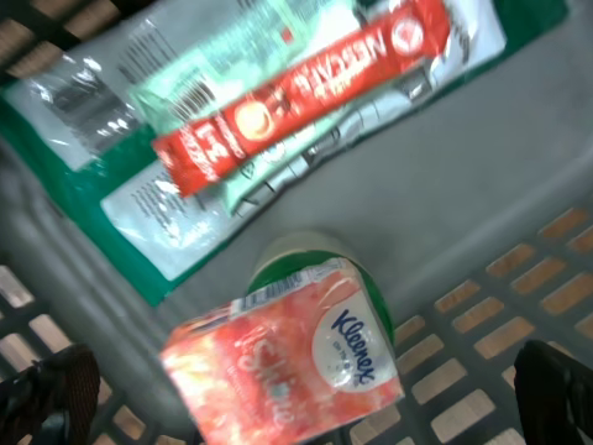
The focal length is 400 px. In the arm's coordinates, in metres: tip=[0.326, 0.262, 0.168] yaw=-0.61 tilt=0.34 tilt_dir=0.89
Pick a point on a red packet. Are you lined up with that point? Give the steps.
Red packet: pixel (382, 51)
Spot straight below the gripper: (301, 308)
Error right in the image ≈ 0.038 m
Error up in the image ≈ 0.103 m
Image right, in the arm's axes = (cos(yaw), sin(yaw)) = (cos(-0.61), sin(-0.61)) = (0.820, -0.573)
Image up, in the arm's axes = (-sin(yaw), cos(yaw)) = (0.573, 0.820)
Move = error right * image right + error up * image up = 0.038 * (0.820, -0.573) + 0.103 * (0.573, 0.820) = (0.090, 0.063) m
Target = tip + move = (0.326, 0.262) + (0.090, 0.063) = (0.416, 0.325) m
Length of the move = sqrt(0.090^2 + 0.063^2) = 0.110 m
Lined up (within 0.02 m)? 0.110 >= 0.02, so no
